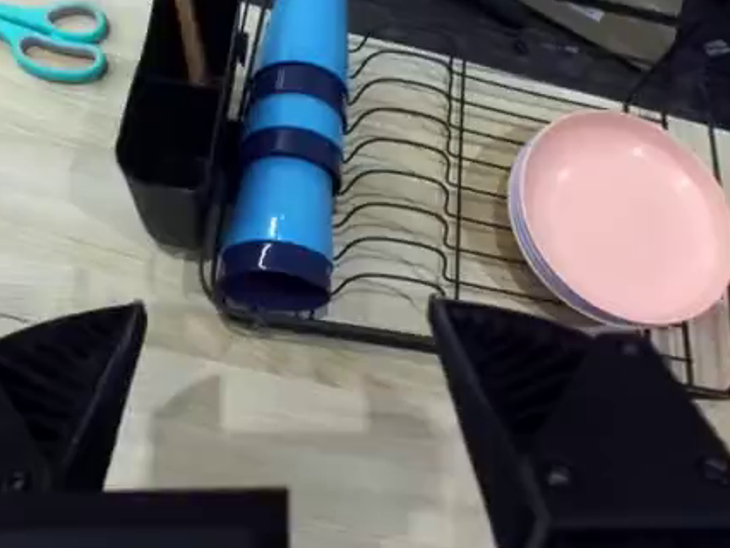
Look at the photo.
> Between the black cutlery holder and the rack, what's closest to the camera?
The black cutlery holder.
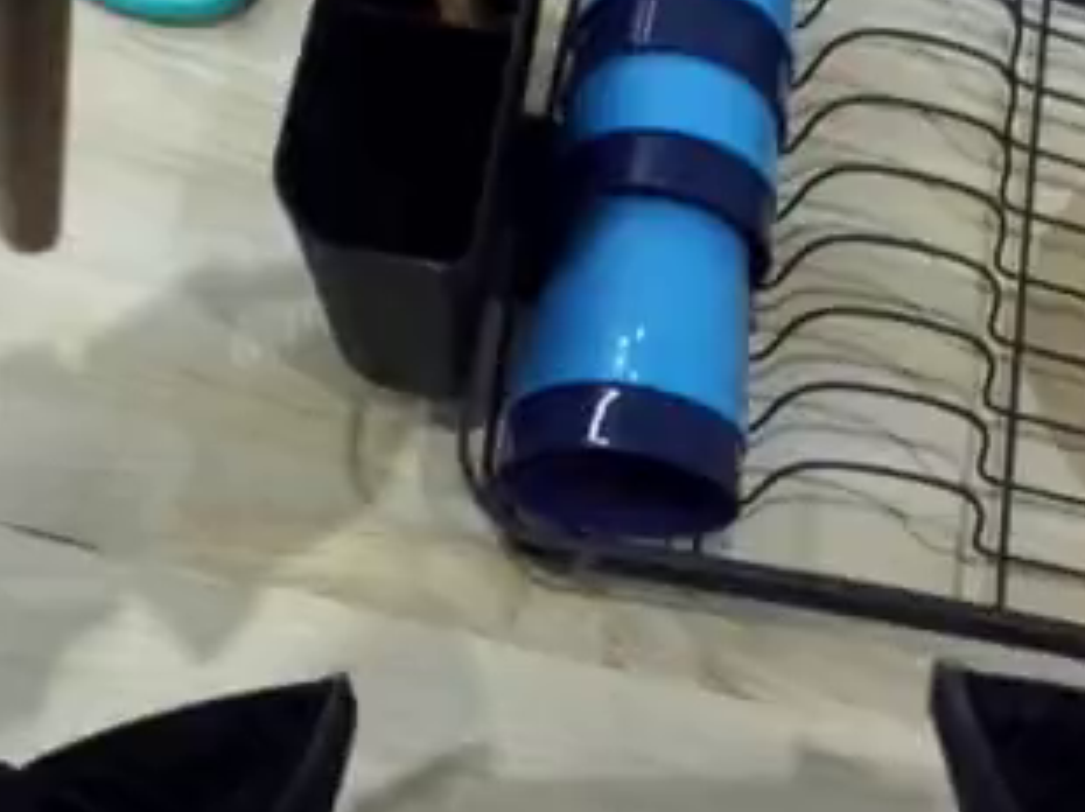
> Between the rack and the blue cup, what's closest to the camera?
The blue cup.
